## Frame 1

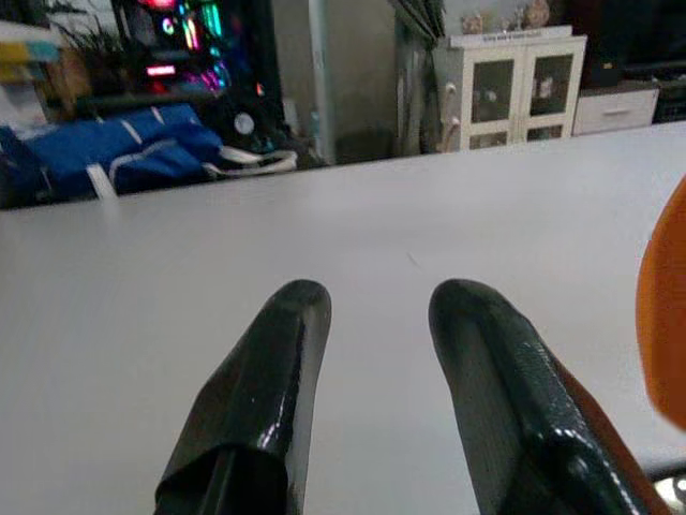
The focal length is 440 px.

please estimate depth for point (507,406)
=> Depth: 6.3 centimeters.
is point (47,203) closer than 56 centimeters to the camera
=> no
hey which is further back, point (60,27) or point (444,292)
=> My answer is point (60,27).
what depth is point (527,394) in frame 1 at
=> Depth: 6.3 centimeters.
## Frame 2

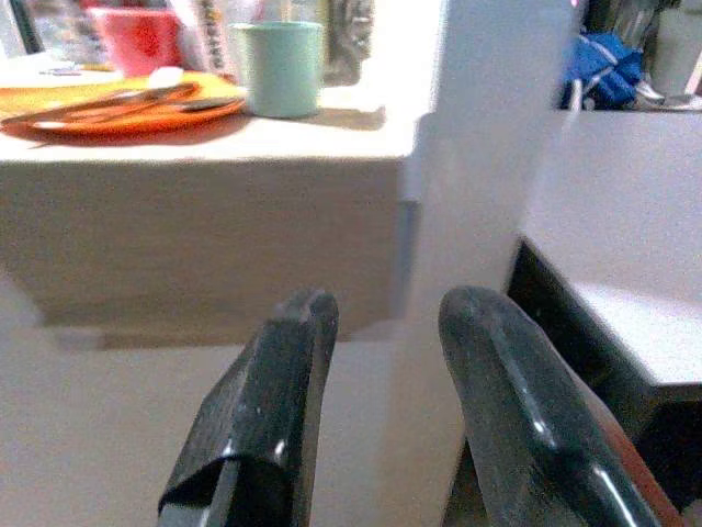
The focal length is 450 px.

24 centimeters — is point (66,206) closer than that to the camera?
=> no
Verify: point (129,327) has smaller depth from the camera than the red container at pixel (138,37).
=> yes
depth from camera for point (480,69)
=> That's 31.4 centimeters.
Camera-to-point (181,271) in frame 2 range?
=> Its depth is about 37.4 centimeters.
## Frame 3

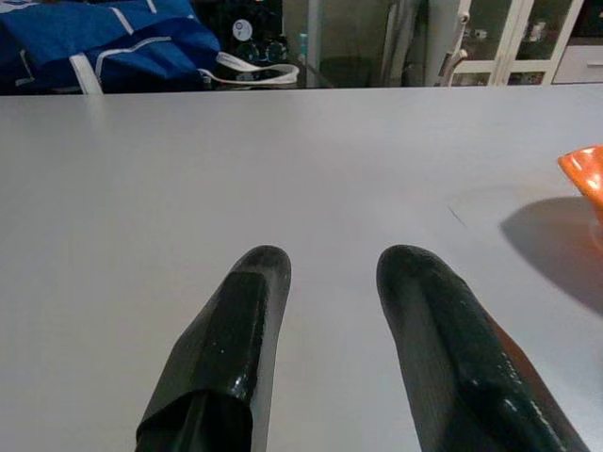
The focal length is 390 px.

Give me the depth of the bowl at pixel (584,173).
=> Maybe 28.3 centimeters.
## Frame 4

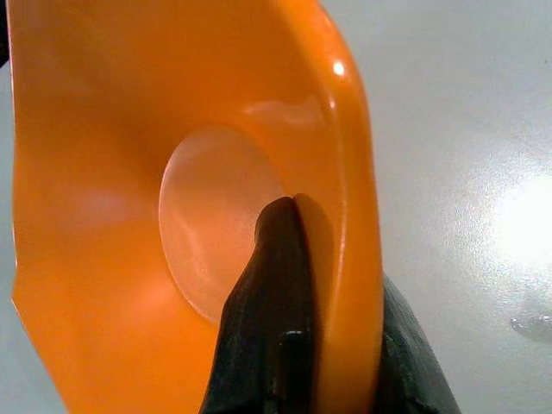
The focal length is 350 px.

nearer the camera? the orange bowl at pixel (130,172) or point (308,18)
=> That would be point (308,18).
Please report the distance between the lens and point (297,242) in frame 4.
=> Roughly 7.0 centimeters.
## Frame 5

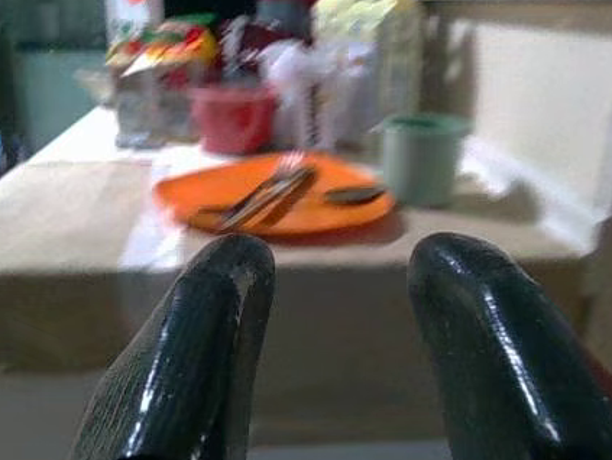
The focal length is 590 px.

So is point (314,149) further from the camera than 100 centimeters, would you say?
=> no
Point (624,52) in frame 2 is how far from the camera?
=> Somewhere near 98.5 centimeters.
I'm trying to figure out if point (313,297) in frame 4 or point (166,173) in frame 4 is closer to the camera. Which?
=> It's point (313,297) in frame 4.
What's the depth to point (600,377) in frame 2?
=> Somewhere near 31.6 centimeters.
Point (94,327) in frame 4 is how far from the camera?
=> I'd say 17.2 centimeters.
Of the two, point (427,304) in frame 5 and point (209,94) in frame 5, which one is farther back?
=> Looks like point (209,94) in frame 5.
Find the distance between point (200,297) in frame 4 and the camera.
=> 15.8 centimeters or so.
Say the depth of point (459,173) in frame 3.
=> Roughly 40.7 centimeters.
